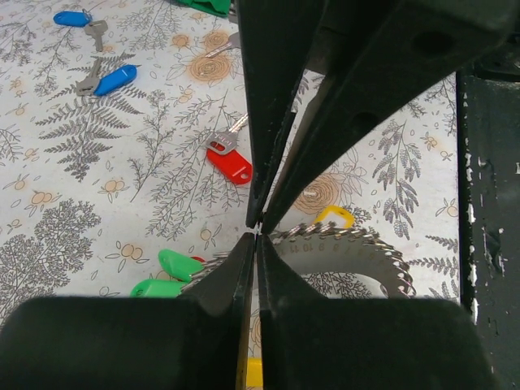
- To group a napkin with the green-tagged key at pixel (179, 266), which side of the photo, right or left, should it be placed on?
- Left.
- If I put my fingers on the right side of the blue-tagged key at pixel (125, 75), from the camera's view, are they between the blue-tagged key at pixel (125, 75) and the red-tagged key at pixel (231, 164)?
- Yes.
- Suppose the blue-tagged key at pixel (125, 75) stays put and the red-tagged key at pixel (231, 164) gets nudged away from it. Seen from the camera, does the red-tagged key at pixel (231, 164) slide right or left?
- Right.
- If the camera turned toward the green-tagged key at pixel (179, 266) and badly overshot, from which edge of the view would the green-tagged key at pixel (179, 266) leave, left or right?
- Right.
- Scanning upward from the bottom edge of the image, which of the red-tagged key at pixel (231, 164) or the blue-tagged key at pixel (125, 75) do you hit first?
- The red-tagged key.
